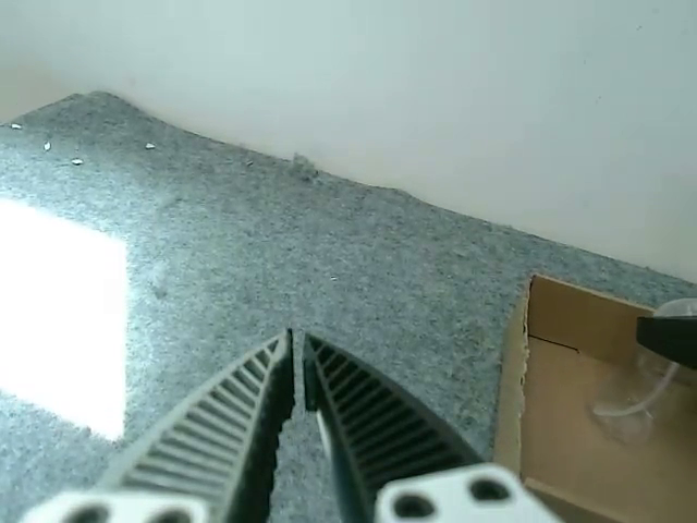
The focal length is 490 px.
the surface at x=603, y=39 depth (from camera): 14.4 in
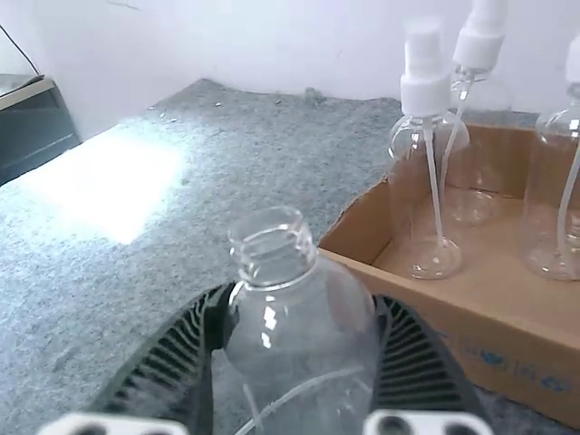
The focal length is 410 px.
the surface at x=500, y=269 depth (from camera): 10.0 in
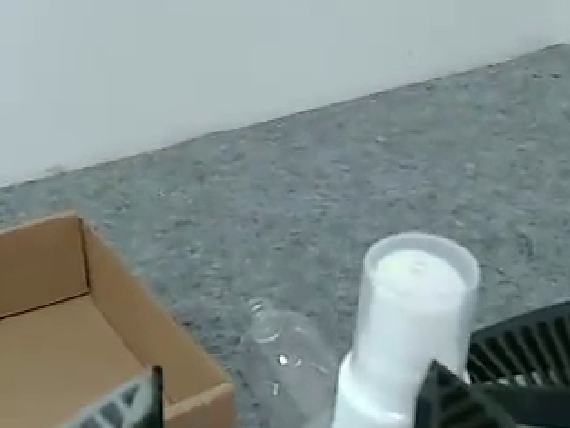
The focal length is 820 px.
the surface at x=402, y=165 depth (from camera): 24.7 in
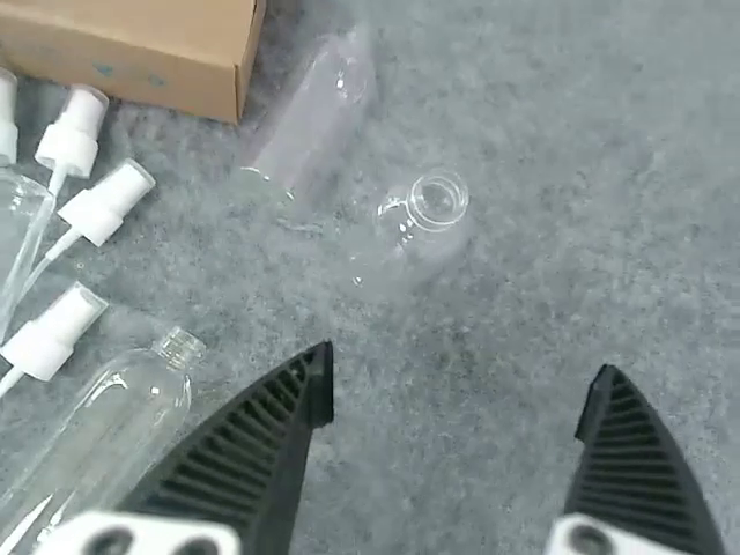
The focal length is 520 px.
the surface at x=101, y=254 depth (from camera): 10.2 in
